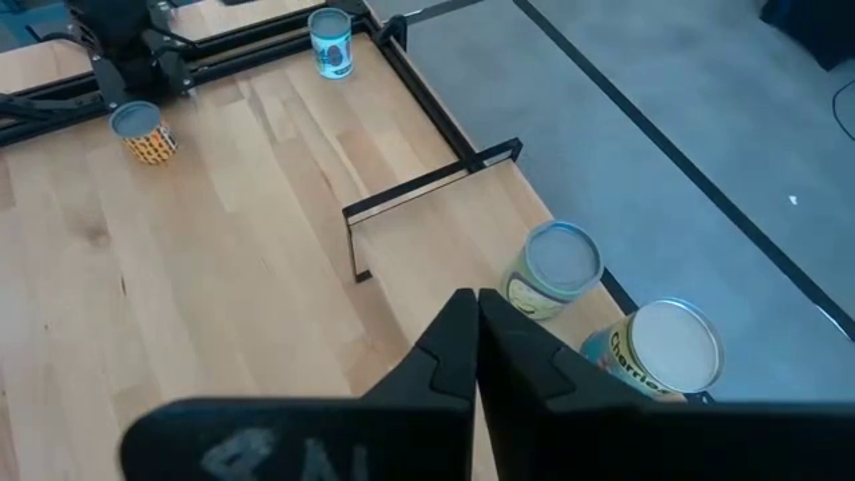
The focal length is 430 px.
Prompt: Do you think the small cylindrical can at (x=138, y=124) or the lid at (x=672, y=334) is closer to the camera?
Response: I'd say the lid.

Prompt: Jaw opening for the small cylindrical can at (x=138, y=124) (cm)?
Response: Just about 5.6 centimeters.

